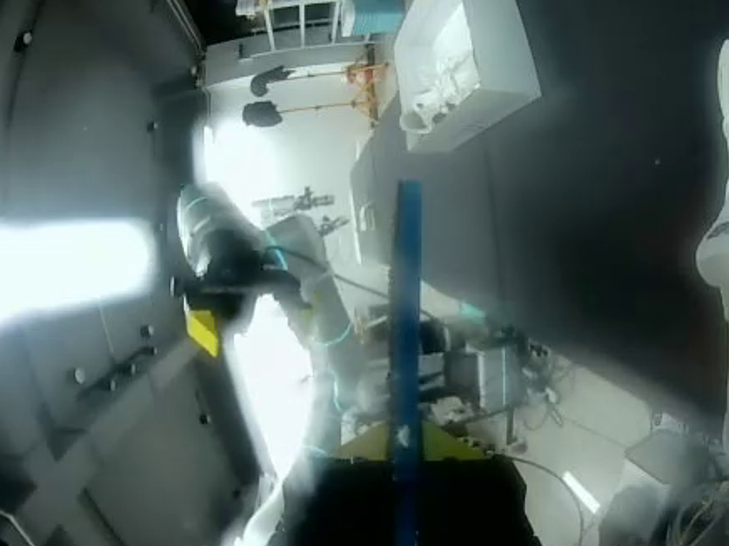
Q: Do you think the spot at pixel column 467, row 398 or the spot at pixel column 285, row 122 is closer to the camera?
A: Going with the spot at pixel column 467, row 398.
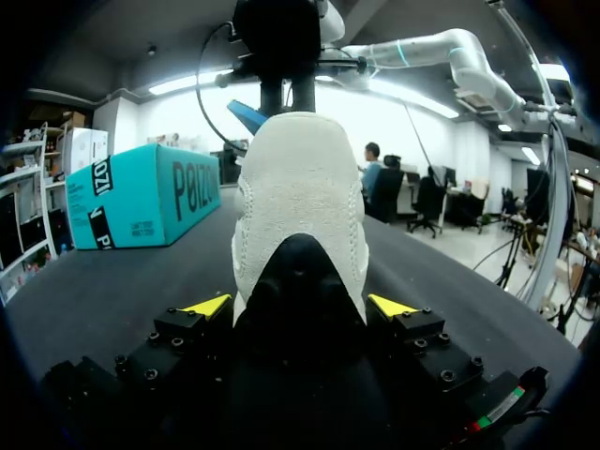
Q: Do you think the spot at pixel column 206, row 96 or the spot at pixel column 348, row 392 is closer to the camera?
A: Going with the spot at pixel column 348, row 392.
